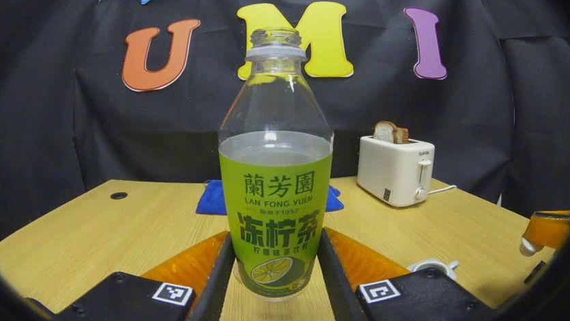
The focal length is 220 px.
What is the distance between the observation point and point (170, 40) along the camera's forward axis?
52.1 cm

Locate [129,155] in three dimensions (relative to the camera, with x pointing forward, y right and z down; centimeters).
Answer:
(57.9, -50.8, -0.9)

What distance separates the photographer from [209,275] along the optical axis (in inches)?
3.48

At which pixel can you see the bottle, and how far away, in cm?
(276, 194), 9.4 cm

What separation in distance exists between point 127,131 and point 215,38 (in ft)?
1.44

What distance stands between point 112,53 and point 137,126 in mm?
348

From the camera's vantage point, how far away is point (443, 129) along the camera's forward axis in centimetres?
58.7

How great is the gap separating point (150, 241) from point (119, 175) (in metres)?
0.47

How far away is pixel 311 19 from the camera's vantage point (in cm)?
52.6

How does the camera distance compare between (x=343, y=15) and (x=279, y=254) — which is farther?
(x=343, y=15)

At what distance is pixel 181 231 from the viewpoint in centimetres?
34.8

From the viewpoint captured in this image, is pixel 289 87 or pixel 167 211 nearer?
pixel 289 87

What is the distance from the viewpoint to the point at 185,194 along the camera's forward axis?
20.44 inches

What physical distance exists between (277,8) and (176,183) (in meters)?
0.69

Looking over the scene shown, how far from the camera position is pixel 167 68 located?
21.09 inches

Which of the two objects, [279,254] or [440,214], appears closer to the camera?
[279,254]

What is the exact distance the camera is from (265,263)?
0.362 feet

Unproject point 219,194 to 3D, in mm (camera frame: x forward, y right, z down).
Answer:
(509, -158, 96)
